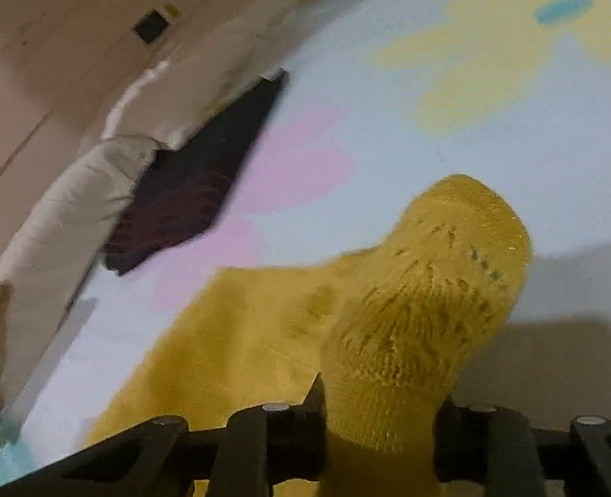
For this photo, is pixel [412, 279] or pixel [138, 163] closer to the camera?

Pixel [412, 279], I think.

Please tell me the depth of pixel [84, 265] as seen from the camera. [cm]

It's roughly 61.1 cm from the lens.

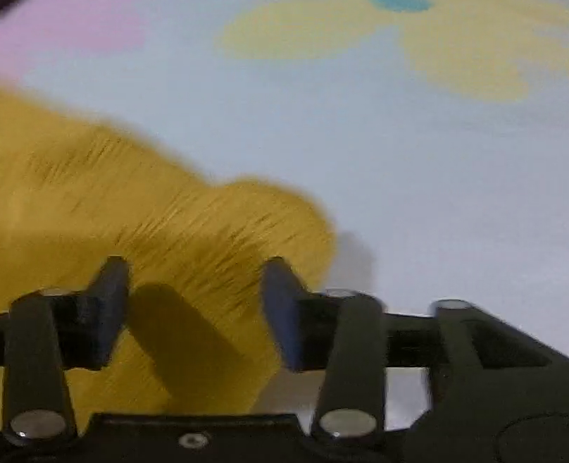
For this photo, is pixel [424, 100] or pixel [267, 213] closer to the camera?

Pixel [267, 213], I think.

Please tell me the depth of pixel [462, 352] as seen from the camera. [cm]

It's roughly 7.8 cm from the lens.

